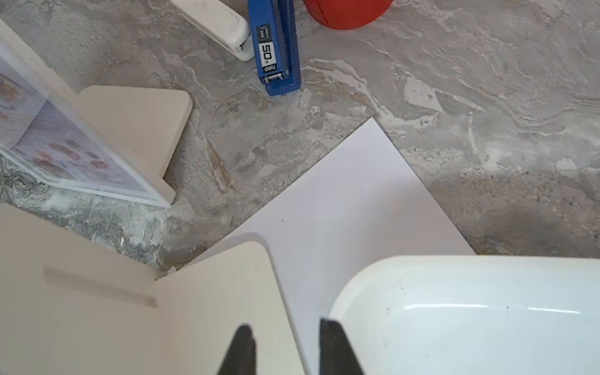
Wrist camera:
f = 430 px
- estimated depth of the point at (x=293, y=318): 34.7 centimeters
- the point at (x=289, y=167) observed depth: 37.0 centimeters
- camera-to-point at (x=372, y=272) distance: 26.0 centimeters
